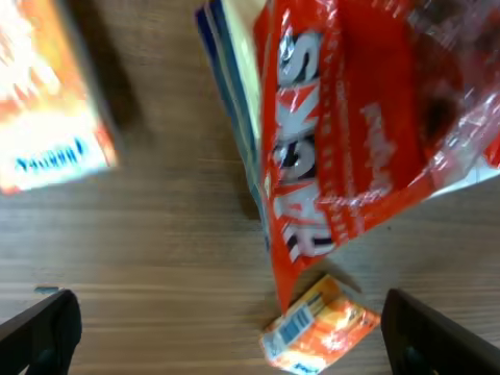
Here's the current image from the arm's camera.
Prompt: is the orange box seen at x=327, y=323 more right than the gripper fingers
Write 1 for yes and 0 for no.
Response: 1

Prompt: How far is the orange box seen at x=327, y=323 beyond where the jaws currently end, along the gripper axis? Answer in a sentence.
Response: Counting only the direction the gripper points, the orange box seen at x=327, y=323 is ahead of the jaw tips by 9 cm.

